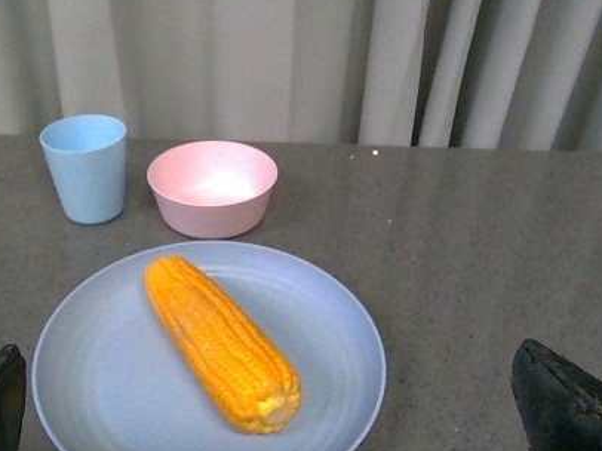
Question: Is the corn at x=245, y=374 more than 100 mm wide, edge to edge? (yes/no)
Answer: No

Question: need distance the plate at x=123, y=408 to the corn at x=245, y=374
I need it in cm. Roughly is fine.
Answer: My estimate is 9 cm.

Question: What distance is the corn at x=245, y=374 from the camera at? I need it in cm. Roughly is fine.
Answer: 34 cm, roughly.

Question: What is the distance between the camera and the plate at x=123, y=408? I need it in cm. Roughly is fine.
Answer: Estimated at 37 cm.

